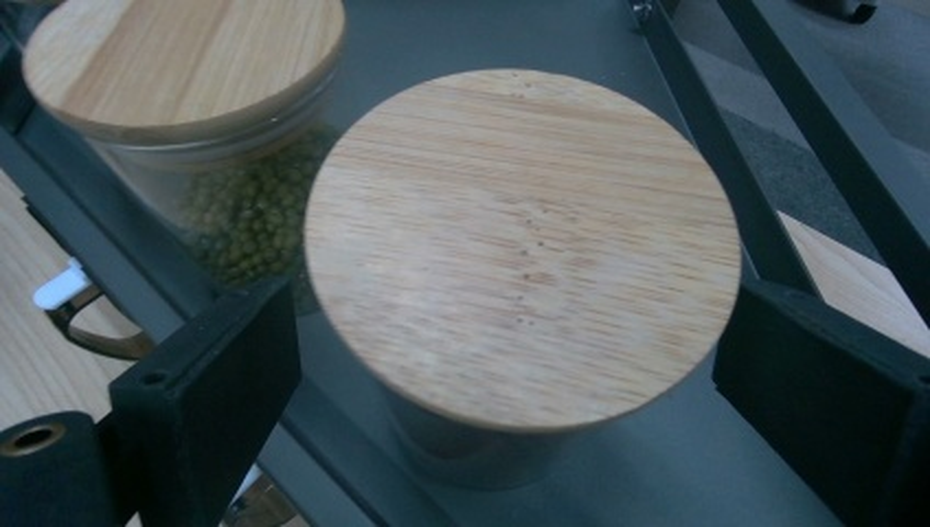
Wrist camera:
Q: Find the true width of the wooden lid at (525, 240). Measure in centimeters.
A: 6.2 cm, roughly.
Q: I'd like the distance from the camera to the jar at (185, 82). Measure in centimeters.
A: Depth: 9.0 cm.
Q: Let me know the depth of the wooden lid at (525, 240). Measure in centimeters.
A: About 7.0 cm from the camera.
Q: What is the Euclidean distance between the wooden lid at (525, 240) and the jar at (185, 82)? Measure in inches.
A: That's roughly 2.8 in.
